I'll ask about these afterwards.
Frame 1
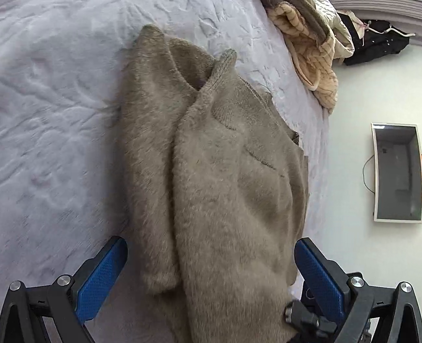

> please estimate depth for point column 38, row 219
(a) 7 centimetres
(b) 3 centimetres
a
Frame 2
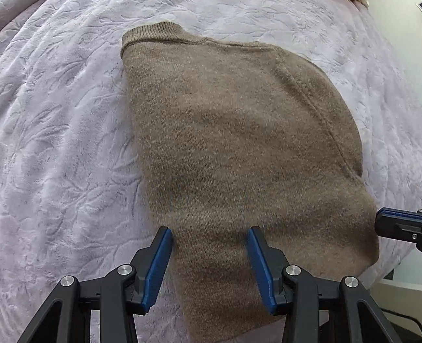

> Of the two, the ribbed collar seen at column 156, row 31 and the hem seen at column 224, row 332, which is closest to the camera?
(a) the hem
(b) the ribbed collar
a
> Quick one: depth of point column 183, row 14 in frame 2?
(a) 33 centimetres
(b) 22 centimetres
b
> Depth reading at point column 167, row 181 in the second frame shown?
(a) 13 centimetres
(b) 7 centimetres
a
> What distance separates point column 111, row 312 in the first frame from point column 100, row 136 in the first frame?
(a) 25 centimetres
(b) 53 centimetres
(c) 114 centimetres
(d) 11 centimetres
d
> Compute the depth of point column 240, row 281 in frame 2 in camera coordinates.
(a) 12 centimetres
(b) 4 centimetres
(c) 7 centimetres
a
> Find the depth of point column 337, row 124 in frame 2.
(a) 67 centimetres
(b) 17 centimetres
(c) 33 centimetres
b
